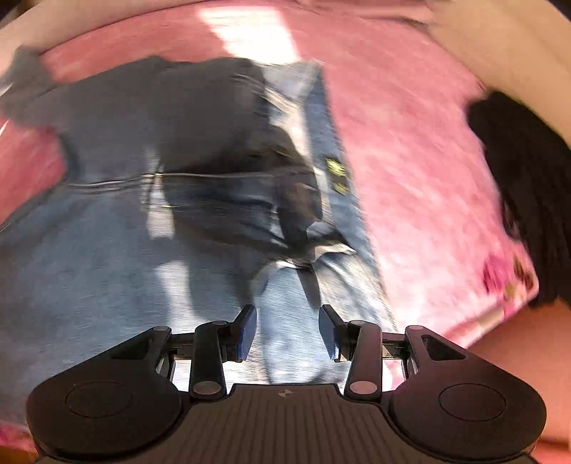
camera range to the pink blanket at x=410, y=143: 29.0 cm
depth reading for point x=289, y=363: 18.4 cm
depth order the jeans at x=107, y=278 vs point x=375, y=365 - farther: The jeans at x=107, y=278
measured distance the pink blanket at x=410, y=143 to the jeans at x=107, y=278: 34.2 cm
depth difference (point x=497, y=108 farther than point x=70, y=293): 19.3 cm
